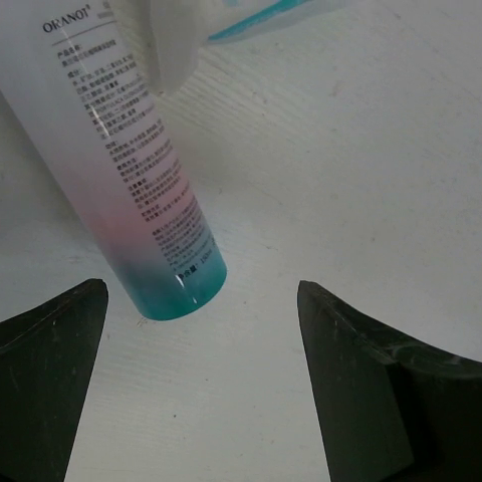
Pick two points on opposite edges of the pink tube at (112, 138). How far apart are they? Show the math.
Real span ≈ 4.2 cm
Edges: (50, 170), (157, 117)
Span in pixels = √((157 − 50)² + (170 − 117)²) = 119 px
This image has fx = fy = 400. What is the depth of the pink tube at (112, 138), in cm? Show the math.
Distance from the camera = focal length × real span ÷ span in pixels = 400 × 4.2 ÷ 119 = 14.1 cm
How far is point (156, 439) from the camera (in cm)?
24.6
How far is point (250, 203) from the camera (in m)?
0.197
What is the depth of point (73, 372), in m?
0.118
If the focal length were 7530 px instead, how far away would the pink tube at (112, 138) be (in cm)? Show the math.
Distance from the camera = focal length × real span ÷ span in pixels = 7530 × 4.2 ÷ 119 = 265.8 cm
